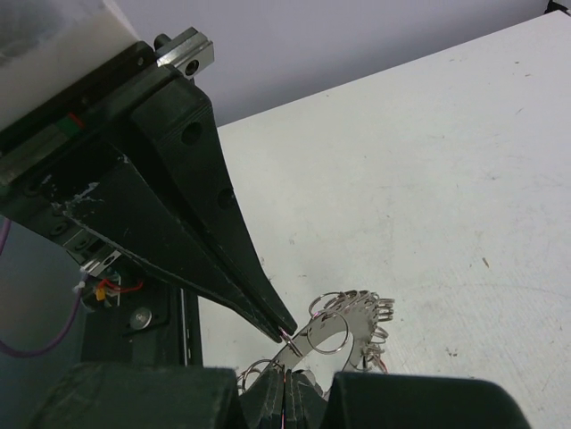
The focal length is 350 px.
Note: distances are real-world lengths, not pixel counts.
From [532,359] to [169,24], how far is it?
636 mm

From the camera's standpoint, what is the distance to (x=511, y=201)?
425 mm

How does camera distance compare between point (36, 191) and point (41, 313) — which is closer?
point (36, 191)

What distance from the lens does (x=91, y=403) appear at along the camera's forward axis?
0.04 metres

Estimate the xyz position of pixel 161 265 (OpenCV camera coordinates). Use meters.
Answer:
(-0.042, 0.018, 0.120)

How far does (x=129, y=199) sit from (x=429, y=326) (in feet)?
1.16

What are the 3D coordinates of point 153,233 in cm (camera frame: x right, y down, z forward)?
(-4.2, 0.7, 11.2)

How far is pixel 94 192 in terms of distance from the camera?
0.300ft

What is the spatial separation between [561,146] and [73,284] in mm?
706

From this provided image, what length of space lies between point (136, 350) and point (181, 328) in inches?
2.38

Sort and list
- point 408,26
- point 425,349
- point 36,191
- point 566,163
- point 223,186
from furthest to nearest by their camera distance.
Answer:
point 408,26 → point 566,163 → point 425,349 → point 223,186 → point 36,191

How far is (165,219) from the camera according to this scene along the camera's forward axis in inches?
4.44

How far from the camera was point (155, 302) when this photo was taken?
457 mm

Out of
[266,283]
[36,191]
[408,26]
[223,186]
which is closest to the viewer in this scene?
[36,191]

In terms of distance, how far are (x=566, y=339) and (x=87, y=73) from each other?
43.1 centimetres

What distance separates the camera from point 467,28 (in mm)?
662

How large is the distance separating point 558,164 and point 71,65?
53.4 centimetres

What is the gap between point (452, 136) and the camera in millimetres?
505

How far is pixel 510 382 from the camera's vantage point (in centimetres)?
32.2

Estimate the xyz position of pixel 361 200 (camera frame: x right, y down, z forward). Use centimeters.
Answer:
(10.6, -1.7, 48.0)

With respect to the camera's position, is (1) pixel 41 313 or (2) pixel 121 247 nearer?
(2) pixel 121 247

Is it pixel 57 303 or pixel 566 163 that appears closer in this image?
pixel 566 163

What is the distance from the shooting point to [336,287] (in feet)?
1.37
